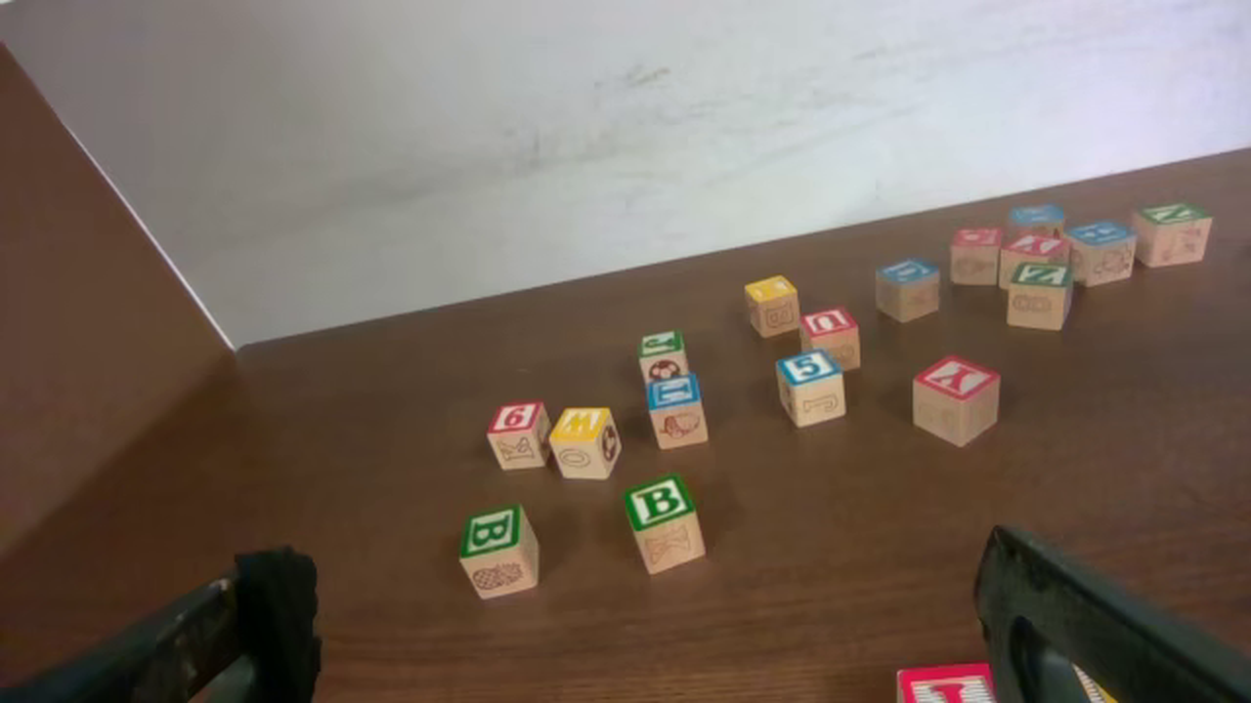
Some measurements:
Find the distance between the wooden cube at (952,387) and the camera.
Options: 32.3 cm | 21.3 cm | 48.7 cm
32.3 cm
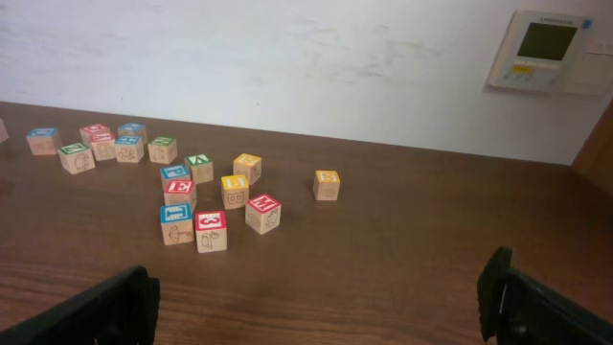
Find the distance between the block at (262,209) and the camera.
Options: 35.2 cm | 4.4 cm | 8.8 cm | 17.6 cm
35.2 cm
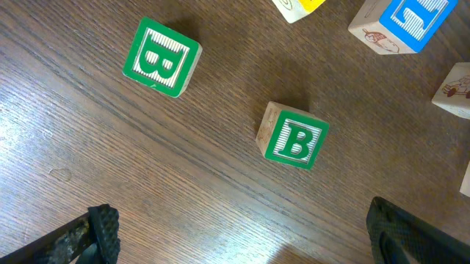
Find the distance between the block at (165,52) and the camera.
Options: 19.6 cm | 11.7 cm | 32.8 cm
11.7 cm
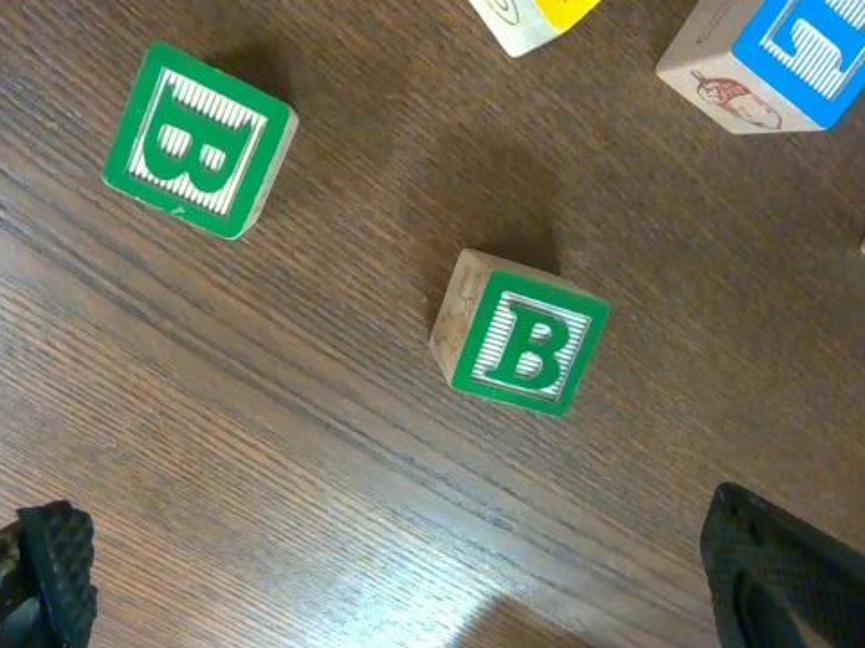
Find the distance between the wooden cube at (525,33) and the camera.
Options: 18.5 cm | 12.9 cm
12.9 cm
